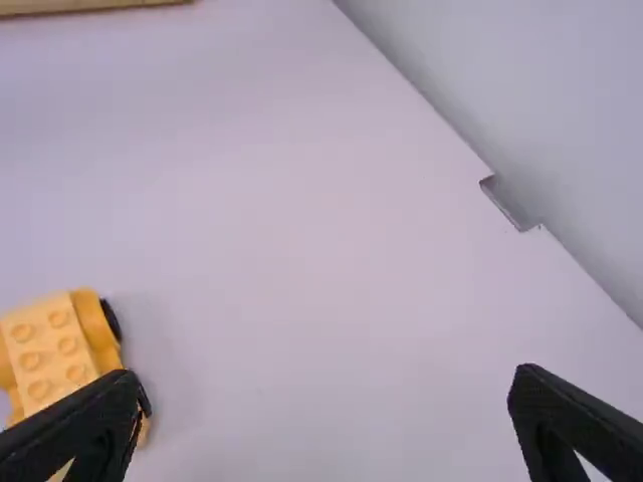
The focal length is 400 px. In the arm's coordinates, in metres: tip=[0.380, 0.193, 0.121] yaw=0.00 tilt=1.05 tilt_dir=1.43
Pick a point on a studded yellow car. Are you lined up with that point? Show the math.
Studded yellow car: at (62, 352)
Going straight down, the gripper lands at: (264, 454)
Gap right in the image: about -0.108 m
Gap up in the image: about 0.040 m
Image right, in the arm's axes = (cos(yaw), sin(yaw)) = (cos(0.00), sin(0.00)) = (1.000, 0.000)
Image up, in the arm's axes = (-sin(yaw), cos(yaw)) = (0.000, 1.000)
Move = gap right * image right + gap up * image up = -0.108 * (1.000, 0.000) + 0.040 * (0.000, 1.000) = (-0.108, 0.040) m
Goal = tip + move = (0.380, 0.193) + (-0.108, 0.040) = (0.272, 0.233) m
Length of the move = sqrt((-0.108)^2 + 0.040^2) = 0.115 m
Lined up (within 0.02 m)? 0.115 >= 0.02, so no
